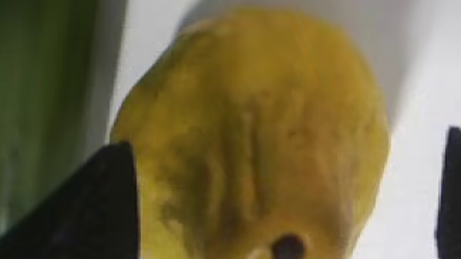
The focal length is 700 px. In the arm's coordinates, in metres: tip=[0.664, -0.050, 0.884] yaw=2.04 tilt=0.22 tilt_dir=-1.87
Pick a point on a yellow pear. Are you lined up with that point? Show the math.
Yellow pear: at (255, 128)
Where the gripper would land: (311, 108)
Gap right in the picture: about -0.011 m
Gap up in the picture: about -0.002 m
Picture right, in the arm's axes = (cos(yaw), sin(yaw)) = (cos(2.04), sin(2.04)) = (-0.452, 0.892)
Picture up, in the arm's axes = (-sin(yaw), cos(yaw)) = (-0.892, -0.452)
Move = gap right * picture right + gap up * picture up = -0.011 * (-0.452, 0.892) + (-0.002) * (-0.892, -0.452) = (0.007, -0.009) m
Goal = tip + move = (0.664, -0.050) + (0.007, -0.009) = (0.671, -0.059) m
Length of the move = sqrt(0.007^2 + (-0.009)^2) = 0.011 m
Lined up (within 0.02 m)? 0.011 < 0.02, so yes
